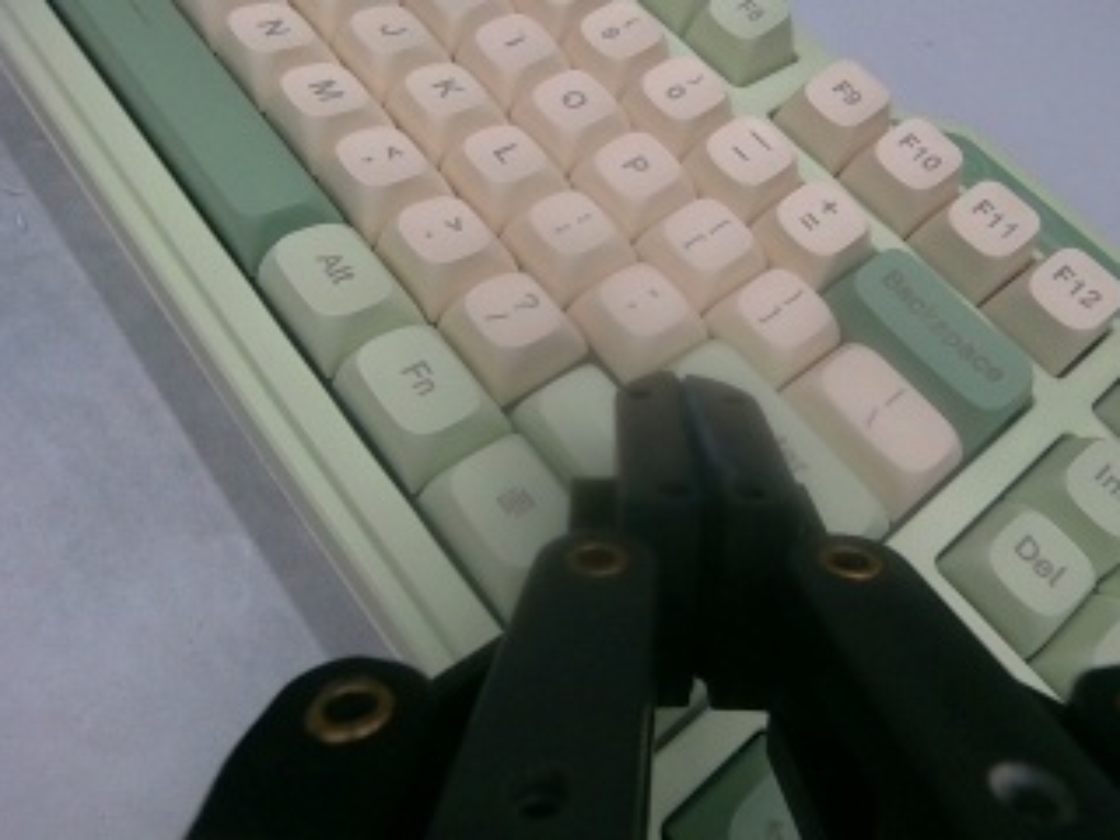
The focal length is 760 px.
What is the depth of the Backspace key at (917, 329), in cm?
12.6
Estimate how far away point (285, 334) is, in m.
0.119
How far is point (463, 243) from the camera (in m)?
0.122
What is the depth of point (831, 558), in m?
0.072
